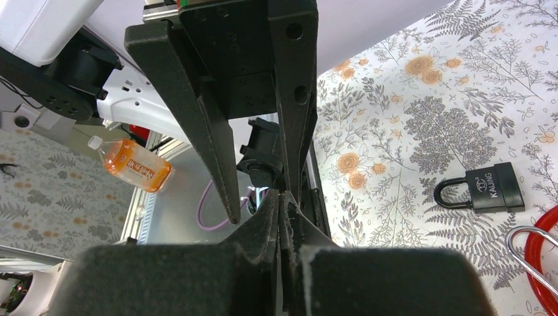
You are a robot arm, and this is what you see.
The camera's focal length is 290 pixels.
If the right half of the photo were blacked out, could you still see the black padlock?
no
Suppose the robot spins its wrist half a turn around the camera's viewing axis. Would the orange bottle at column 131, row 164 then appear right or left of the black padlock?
right
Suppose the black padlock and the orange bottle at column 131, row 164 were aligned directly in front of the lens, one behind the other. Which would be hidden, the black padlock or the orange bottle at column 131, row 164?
the orange bottle
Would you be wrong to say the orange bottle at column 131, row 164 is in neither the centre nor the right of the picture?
no
